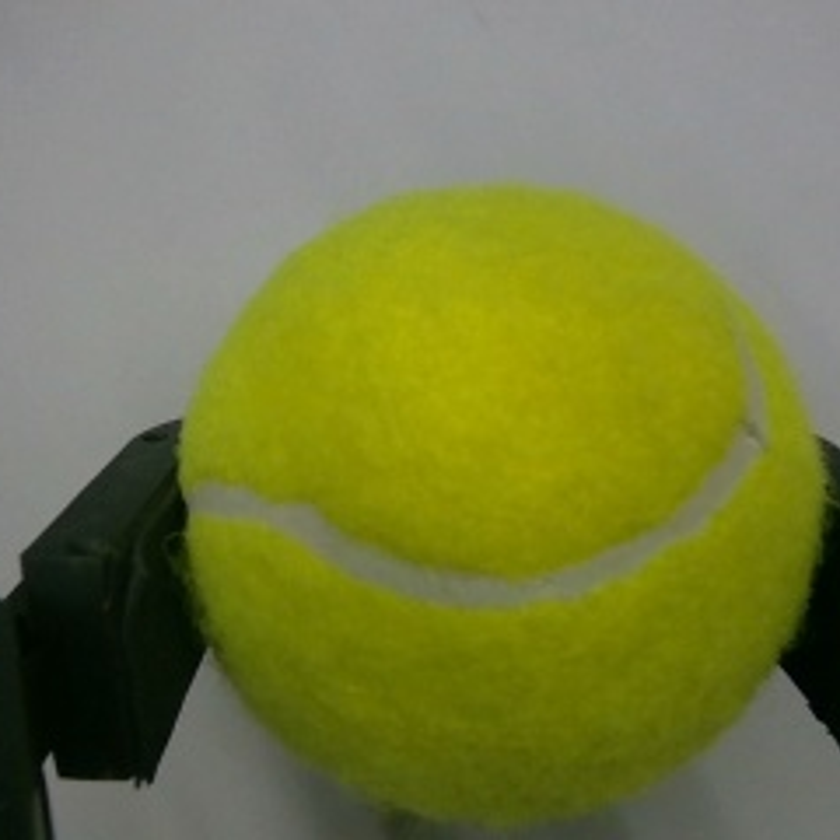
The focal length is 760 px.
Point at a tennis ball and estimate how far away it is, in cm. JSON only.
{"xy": [498, 453], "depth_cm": 5.9}
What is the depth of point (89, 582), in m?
0.066
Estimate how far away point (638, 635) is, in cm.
5.9
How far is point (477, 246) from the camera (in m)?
0.068
